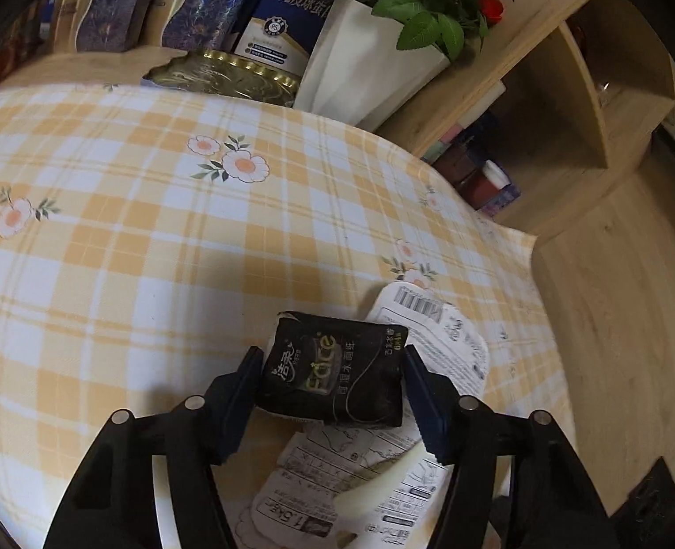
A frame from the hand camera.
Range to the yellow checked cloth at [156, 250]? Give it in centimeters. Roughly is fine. approximately 12 centimeters
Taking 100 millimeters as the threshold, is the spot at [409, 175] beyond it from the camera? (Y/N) Y
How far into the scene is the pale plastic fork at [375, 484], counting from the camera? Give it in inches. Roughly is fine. approximately 4 inches
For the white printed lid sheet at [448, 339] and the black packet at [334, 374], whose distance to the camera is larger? the white printed lid sheet
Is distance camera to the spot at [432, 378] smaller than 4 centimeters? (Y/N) N
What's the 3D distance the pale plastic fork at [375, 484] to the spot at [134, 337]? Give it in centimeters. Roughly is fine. approximately 13 centimeters
